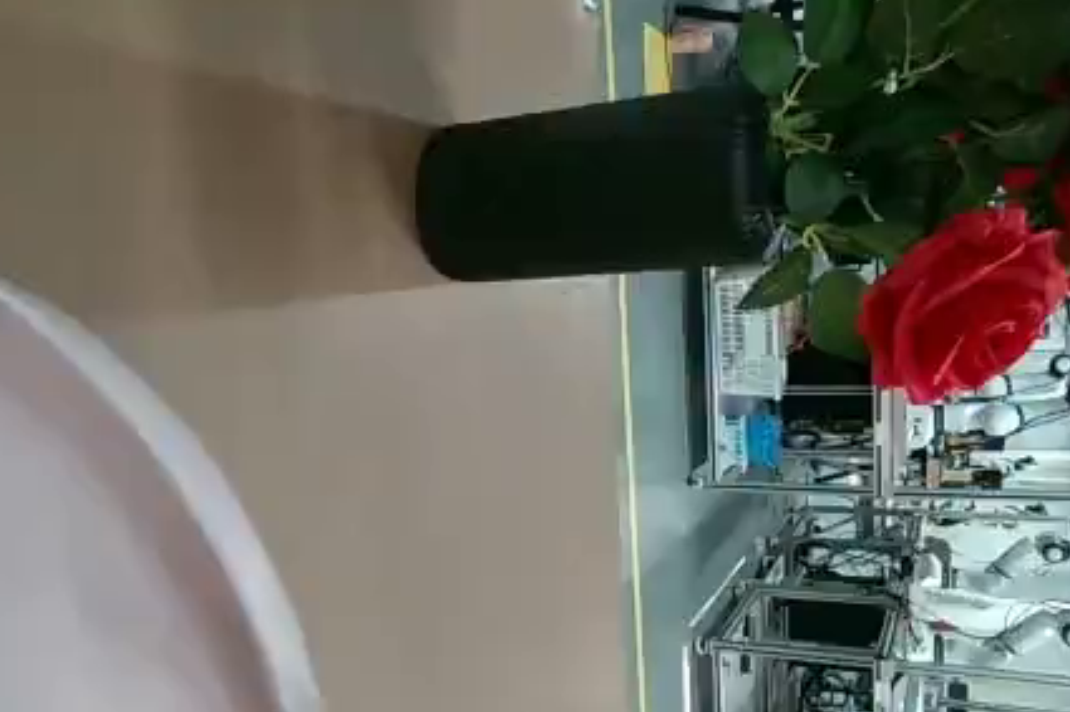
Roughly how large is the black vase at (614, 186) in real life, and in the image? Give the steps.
True size ≈ 19.5 cm
Edge pixels: (415, 205), (766, 172)
Apparent size = √((766 − 415)² + (205 − 172)²) = 353 px
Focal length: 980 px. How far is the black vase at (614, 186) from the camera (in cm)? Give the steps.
Distance = focal length × true size ÷ apparent size = 980 × 19.5 ÷ 353 = 54.1 cm
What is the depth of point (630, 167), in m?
0.504
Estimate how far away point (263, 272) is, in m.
0.445
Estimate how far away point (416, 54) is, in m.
0.563
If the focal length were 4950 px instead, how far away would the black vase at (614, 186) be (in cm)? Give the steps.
Distance = focal length × true size ÷ apparent size = 4950 × 19.5 ÷ 353 = 273.4 cm
